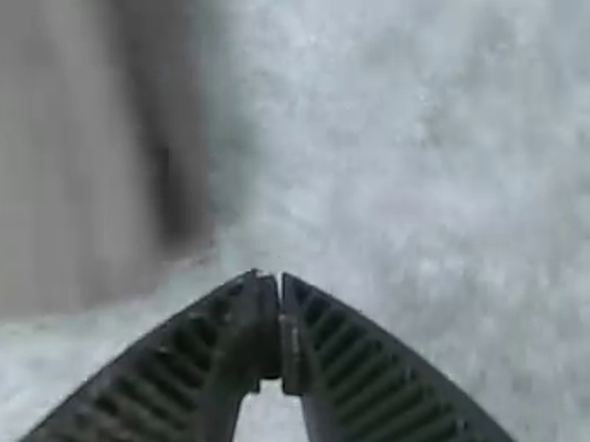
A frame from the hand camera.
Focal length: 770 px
Q1. Along the viewing direction, how far away is the spot at pixel (x=195, y=413)?
Options: 7.0 cm | 10.1 cm | 14.6 cm | 4.8 cm
A1. 10.1 cm

Q2. Compute the depth of the spot at pixel (x=522, y=162) in camera coordinates.
Options: 15.7 cm | 8.5 cm
A2. 15.7 cm

Q3. Verify: the spot at pixel (x=19, y=2) has smaller depth from the camera than the spot at pixel (x=50, y=321).
Options: No | Yes
A3. Yes

Q4. What's the distance from my viewpoint to the spot at pixel (x=437, y=203)?
Options: 15.9 cm | 30.6 cm | 58.7 cm
A4. 15.9 cm

Q5. How far is the spot at pixel (x=372, y=108) from me, looking through this camera?
Options: 30.9 cm | 15.2 cm
A5. 15.2 cm

